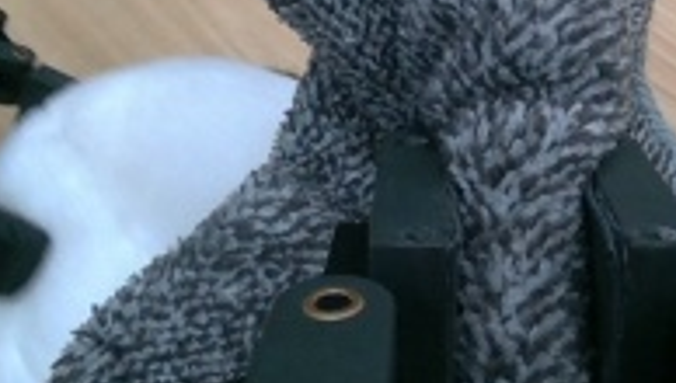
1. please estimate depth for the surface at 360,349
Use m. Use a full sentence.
The surface at 360,349 lies at roughly 0.065 meters from the camera.
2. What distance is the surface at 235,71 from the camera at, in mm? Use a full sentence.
Measured from the camera, the surface at 235,71 is 237 millimeters away.
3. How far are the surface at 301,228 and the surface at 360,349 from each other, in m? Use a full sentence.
Taking depth into account, the surface at 301,228 and the surface at 360,349 are 0.037 meters apart.
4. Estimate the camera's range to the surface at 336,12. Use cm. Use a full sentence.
The distance between the lens and the surface at 336,12 is 9.6 centimeters.
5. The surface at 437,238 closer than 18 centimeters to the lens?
Yes
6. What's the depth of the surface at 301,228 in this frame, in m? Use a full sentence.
The surface at 301,228 appears at a camera distance of 0.100 meters.
